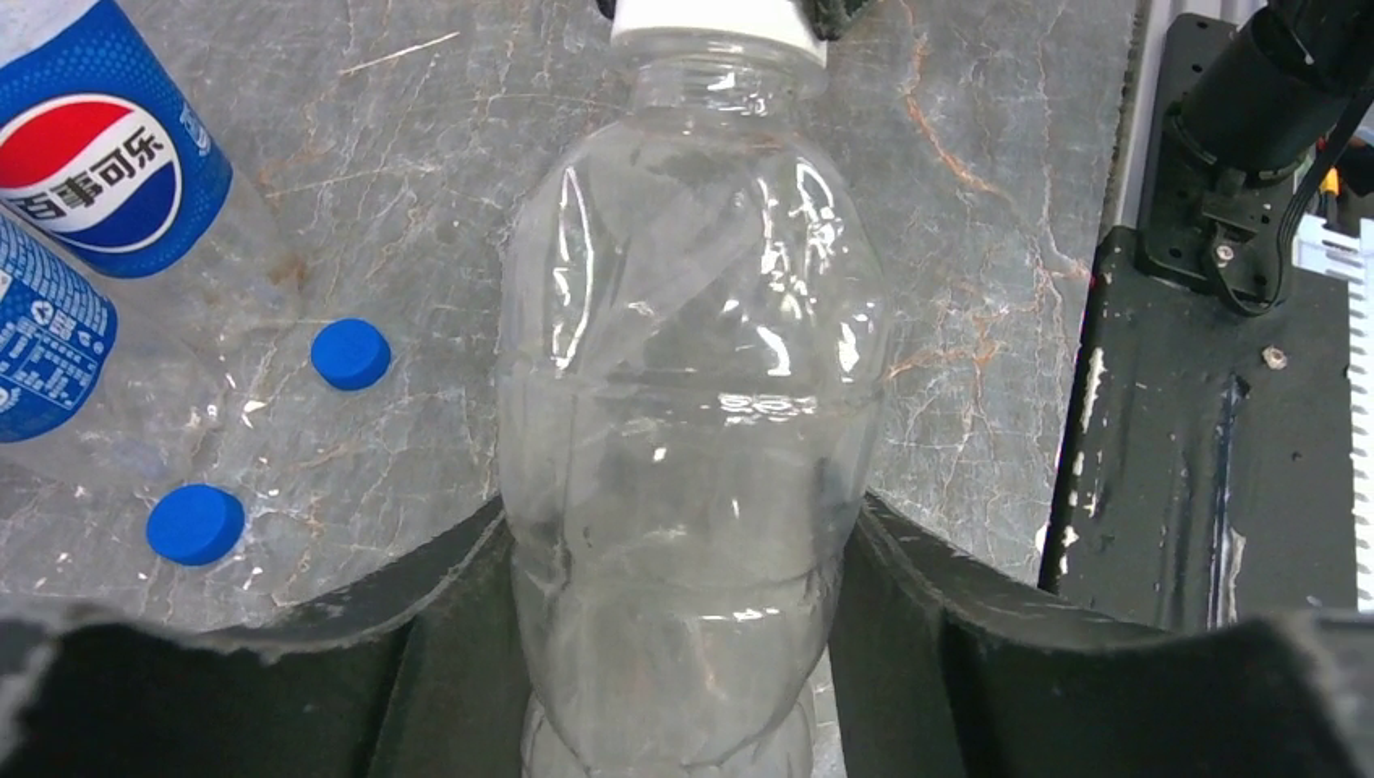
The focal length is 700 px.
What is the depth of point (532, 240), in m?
0.09
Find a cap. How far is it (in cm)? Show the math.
Location: (198, 514)
Opposite edges: (195, 485), (195, 564)
Size in the image = 564 − 485 = 79 px
Real size ≈ 3.0 cm
Distance = focal length × real size / size in the image = 700 × 3.0 / 79 = 26.6 cm
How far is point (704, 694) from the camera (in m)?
0.10
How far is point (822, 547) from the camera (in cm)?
9.7
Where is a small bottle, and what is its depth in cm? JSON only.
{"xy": [112, 393], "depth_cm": 23.7}
